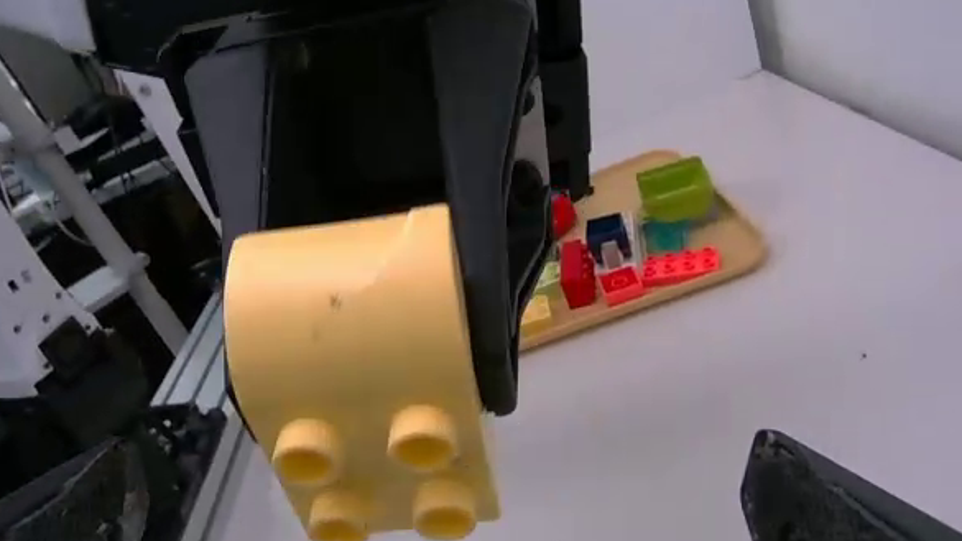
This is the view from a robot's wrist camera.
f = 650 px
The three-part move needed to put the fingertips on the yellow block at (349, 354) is 13 mm left, 22 mm up and 2 mm back.
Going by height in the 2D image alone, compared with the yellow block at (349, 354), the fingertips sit lower.
